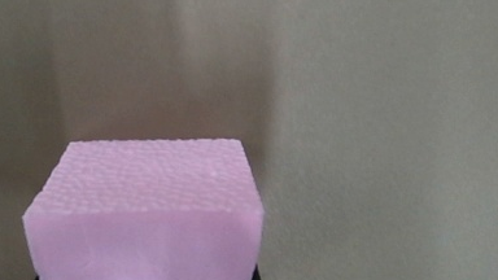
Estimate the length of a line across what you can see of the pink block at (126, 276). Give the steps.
True span ≈ 5.2 cm
Opposite edges: (39, 276), (250, 276)
Span in the image = 250 - 39 = 211 px
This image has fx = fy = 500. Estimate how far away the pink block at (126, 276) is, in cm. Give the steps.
Depth = focal length × true span / span in the image = 500 × 5.2 / 211 = 12.3 cm
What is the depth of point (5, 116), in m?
0.175
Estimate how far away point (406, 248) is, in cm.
19.0
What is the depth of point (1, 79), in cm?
17.2
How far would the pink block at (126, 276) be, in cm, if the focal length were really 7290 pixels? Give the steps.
Depth = focal length × true span / span in the image = 7290 × 5.2 / 211 = 179.7 cm
